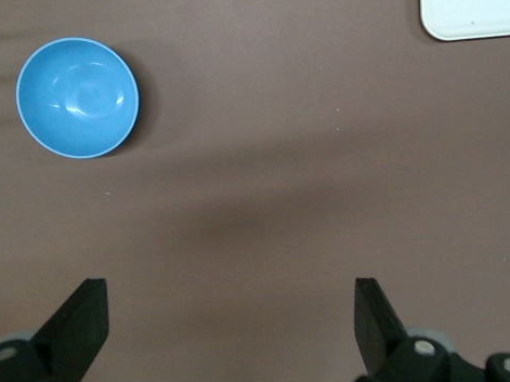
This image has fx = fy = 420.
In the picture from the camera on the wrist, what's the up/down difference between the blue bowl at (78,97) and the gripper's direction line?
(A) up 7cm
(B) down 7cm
A

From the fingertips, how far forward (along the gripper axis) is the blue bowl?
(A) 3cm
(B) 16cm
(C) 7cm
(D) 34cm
D

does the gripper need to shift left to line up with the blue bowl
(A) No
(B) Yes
B

